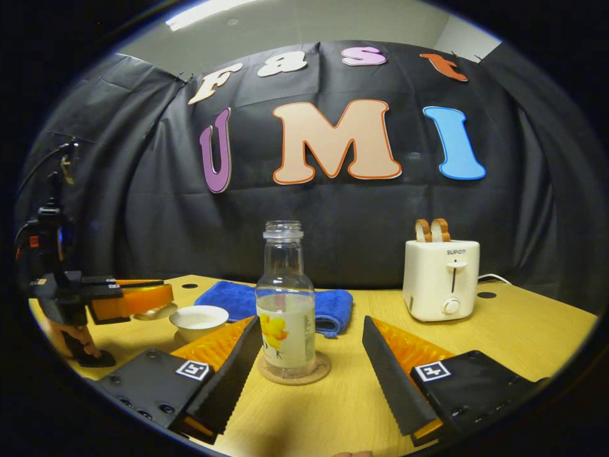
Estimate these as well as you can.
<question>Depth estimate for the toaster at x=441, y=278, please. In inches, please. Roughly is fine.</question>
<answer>11</answer>
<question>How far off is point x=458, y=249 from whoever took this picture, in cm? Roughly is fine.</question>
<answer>27</answer>
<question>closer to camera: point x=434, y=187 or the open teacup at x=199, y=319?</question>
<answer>open teacup at x=199, y=319</answer>
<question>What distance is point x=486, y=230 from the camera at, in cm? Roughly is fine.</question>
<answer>43</answer>
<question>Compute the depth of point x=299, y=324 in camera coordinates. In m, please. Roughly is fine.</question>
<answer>0.19</answer>
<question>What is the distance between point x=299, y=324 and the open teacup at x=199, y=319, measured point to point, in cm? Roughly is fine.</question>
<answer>16</answer>
